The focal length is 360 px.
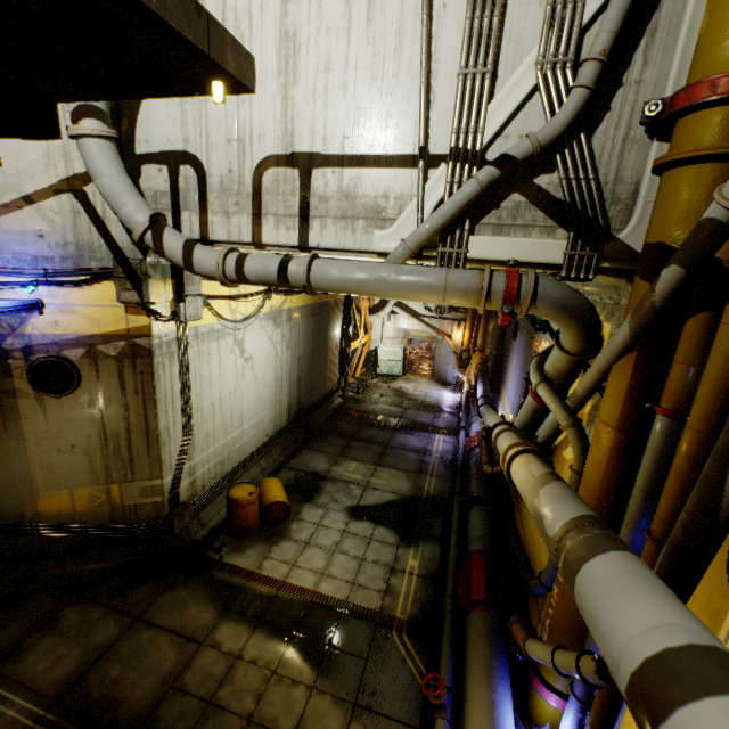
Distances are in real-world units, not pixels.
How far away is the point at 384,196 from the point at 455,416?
1461 cm

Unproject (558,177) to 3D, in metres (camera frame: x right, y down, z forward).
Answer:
(2.48, -2.39, 4.66)

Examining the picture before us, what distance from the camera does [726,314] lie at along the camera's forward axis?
125 inches

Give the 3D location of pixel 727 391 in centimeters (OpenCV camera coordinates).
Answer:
(318, 23, 320)

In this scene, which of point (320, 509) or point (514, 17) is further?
point (320, 509)

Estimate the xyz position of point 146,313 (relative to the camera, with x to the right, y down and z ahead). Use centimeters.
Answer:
(-432, -100, 722)

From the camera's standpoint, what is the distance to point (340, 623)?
7.41 metres

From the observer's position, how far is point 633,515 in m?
4.23

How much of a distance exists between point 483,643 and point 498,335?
16888mm

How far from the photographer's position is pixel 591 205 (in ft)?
15.1

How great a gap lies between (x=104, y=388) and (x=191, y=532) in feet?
14.2

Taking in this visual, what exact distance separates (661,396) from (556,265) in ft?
6.94

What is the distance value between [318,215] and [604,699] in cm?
735

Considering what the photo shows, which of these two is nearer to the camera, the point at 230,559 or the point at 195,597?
the point at 195,597

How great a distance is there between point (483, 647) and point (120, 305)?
30.0 feet

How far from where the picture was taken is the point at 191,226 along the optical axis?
6395mm

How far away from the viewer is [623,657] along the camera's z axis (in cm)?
164

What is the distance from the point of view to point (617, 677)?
65.4 inches

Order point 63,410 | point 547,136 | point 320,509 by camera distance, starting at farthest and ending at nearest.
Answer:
point 320,509, point 63,410, point 547,136

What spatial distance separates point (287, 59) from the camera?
531 cm

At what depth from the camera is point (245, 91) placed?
259cm

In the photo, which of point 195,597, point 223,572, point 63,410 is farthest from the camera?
point 223,572

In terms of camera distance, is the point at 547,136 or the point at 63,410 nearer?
the point at 547,136
